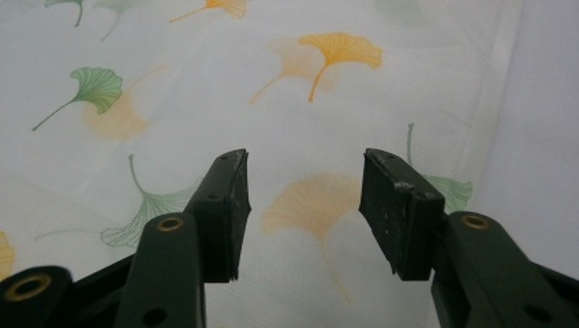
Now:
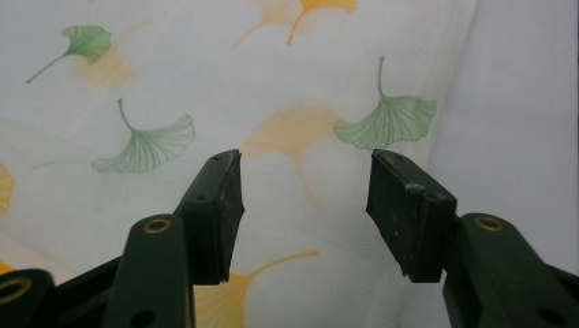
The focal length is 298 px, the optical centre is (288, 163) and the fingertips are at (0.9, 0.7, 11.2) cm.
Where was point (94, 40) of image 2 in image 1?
[105, 85]
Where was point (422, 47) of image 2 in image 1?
[453, 112]
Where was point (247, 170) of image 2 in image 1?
[267, 246]
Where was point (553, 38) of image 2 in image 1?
out of view
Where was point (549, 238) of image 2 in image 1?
out of view
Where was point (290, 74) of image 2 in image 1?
[312, 136]
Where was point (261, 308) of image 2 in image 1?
out of view
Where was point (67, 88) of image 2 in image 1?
[75, 139]
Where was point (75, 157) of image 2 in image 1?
[82, 226]
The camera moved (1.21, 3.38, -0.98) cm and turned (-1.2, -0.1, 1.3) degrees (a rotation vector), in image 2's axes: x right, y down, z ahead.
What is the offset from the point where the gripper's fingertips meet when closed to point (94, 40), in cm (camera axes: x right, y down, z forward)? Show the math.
Match in image 1: (105, 85)
Lens distortion: small
Corrected for the turn = (105, 85) rotated by (1.2, 0.1, -1.3) degrees = (103, 83)
Parallax in y = 83 - 40 = 43 px
Pixels from centre = 83 - 163 = -80 px
Depth = (focal length * move down - pixels from centre * move ahead) / parallax = (298 * 3.38 - (-80) * (-0.98)) / 43 = (1007.24 - 78.4) / 43 = 928.84 / 43 = 21.6 cm
Right of the camera ≈ -14.2 cm
Down from the camera ≈ -9.1 cm
From the fingertips = (right, down, depth) - fingertips = (-14.2, -9.1, 21.6) - (0.9, 0.7, 11.2) = (-15.1, -9.8, 10.4) cm
If I closed now, would that point be between the fingertips? no
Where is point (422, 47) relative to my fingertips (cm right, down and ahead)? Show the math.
Match in image 1: (453, 112)
Lens distortion: small
Corrected for the turn = (453, 112) rotated by (1.2, 0.1, -1.3) degrees = (453, 102)
Parallax in y = 102 - 47 = 55 px
Pixels from centre = 102 - 163 = -61 px
Depth = (focal length * move down - pixels from centre * move ahead) / parallax = (298 * 3.38 - (-61) * (-0.98)) / 55 = (1007.24 - 59.78) / 55 = 947.46 / 55 = 17.2 cm
Right of the camera = (x - centre x) * depth / focal length = (422 - 288) * 17.2 / 298 = 7.7 cm
Down from the camera = (y - centre y) * depth / focal length = (47 - 163) * 17.2 / 298 = -6.7 cm
From the fingertips = (right, down, depth) - fingertips = (7.7, -6.7, 17.2) - (0.9, 0.7, 11.2) = (6.8, -7.4, 6.0) cm
If I closed now, would that point be between the fingertips? no
